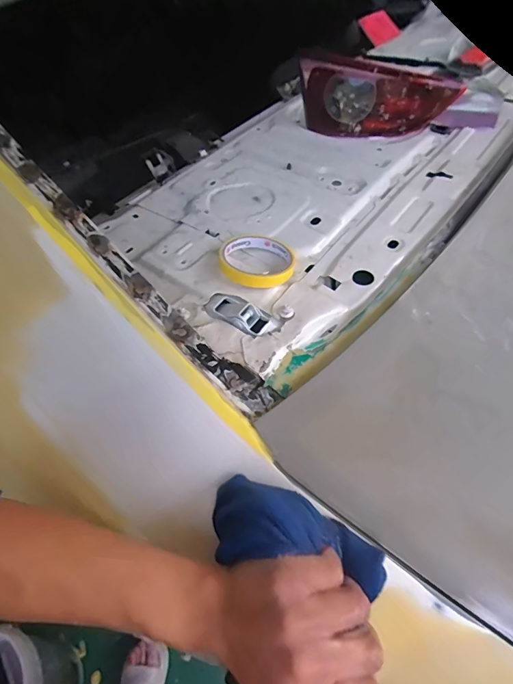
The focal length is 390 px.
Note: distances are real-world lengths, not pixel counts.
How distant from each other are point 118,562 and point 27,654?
970mm

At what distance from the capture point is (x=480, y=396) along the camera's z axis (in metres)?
0.360

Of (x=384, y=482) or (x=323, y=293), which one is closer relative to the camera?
(x=384, y=482)

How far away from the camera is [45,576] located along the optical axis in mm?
263

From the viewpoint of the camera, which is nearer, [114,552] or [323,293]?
[114,552]

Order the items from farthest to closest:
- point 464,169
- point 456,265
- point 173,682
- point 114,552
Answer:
point 173,682 > point 464,169 > point 456,265 > point 114,552

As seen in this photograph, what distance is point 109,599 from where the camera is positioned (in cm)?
26.6

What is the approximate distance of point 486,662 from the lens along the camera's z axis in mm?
280

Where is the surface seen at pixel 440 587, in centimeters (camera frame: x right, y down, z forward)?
(14.3, 19.1, 30.0)

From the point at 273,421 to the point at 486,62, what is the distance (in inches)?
33.49

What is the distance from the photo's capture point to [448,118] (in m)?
0.655

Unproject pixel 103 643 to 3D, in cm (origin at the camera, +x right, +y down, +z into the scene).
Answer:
(-43.2, 85.3, 109.1)

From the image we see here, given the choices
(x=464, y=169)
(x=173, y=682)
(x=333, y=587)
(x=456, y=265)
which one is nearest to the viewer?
(x=333, y=587)

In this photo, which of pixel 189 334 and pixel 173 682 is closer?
pixel 189 334

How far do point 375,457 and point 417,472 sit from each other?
0.120 ft

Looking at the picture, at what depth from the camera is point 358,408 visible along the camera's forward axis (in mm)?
341

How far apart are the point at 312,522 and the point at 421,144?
1.990 ft

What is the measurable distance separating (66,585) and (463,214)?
557 mm

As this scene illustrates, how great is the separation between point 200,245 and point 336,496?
0.326 meters

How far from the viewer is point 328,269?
46.1cm

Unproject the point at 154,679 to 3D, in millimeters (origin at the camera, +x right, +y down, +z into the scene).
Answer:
(-271, 893, 1022)

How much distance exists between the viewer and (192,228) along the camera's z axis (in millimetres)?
511

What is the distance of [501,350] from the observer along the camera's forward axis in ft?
1.259
